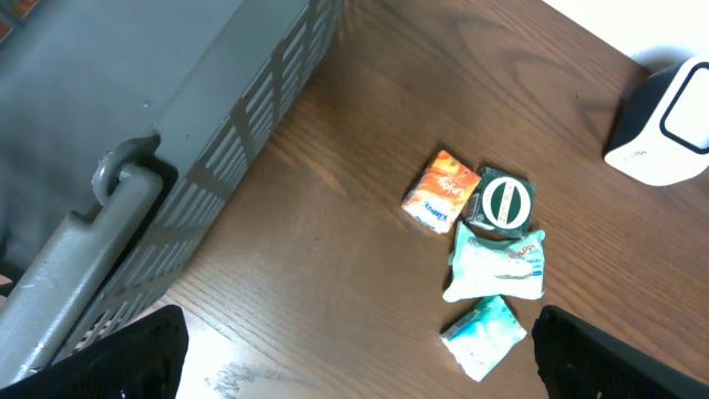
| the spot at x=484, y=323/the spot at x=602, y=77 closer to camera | The spot at x=484, y=323 |
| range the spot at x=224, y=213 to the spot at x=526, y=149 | 350 mm |
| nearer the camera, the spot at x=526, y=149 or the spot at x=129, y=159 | The spot at x=129, y=159 |
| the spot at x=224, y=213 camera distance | 360 mm |
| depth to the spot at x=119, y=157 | 95 mm |
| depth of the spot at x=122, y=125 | 339 mm |
